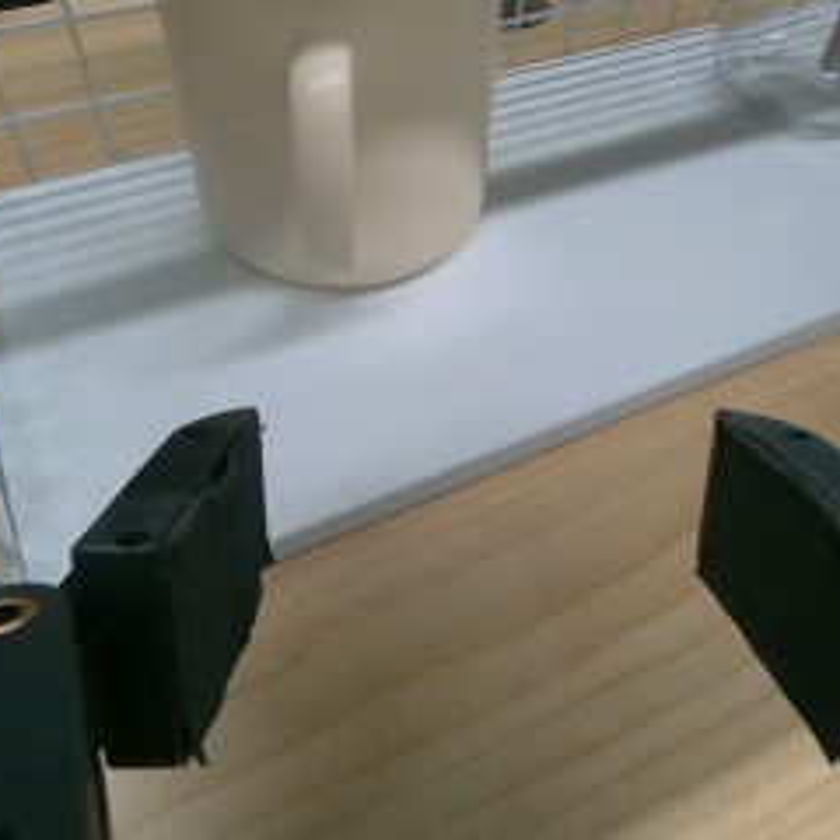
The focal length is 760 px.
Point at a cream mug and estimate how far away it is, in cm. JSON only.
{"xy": [334, 89], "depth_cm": 14.2}
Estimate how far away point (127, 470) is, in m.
0.176
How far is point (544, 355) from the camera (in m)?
0.202
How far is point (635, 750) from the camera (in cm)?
15.8
